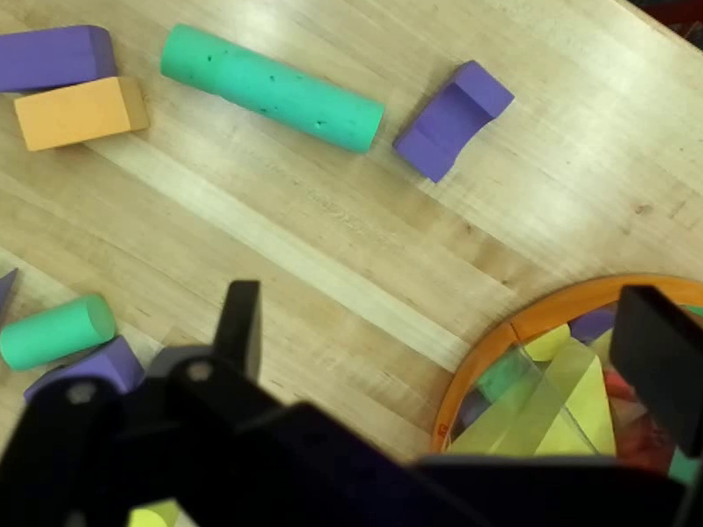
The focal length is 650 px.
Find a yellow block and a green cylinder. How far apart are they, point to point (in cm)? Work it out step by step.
Yellow block: pixel (87, 111), depth ≈ 44.8 cm
Green cylinder: pixel (204, 62), depth ≈ 44.1 cm
Offset in the image plane ≈ 8.8 cm
Depth offset = 44.8 − 44.1 = 0.7 cm
Distance = √(offset in the image plane² + depth offset²) = √(8.8² + 0.7²) = 8.8 cm
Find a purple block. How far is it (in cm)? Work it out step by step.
Pixel: (36, 60)
Edge pixels: (45, 30), (51, 87)
Apparent span = √((51 − 45)² + (87 − 30)²) = 57 px
Real span ≈ 3.8 cm
Distance from the camera = focal length × real span ÷ apparent span = 650 × 3.8 ÷ 57 = 43.3 cm
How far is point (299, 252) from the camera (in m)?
0.490
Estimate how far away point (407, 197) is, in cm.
48.0
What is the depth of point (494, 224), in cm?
48.1
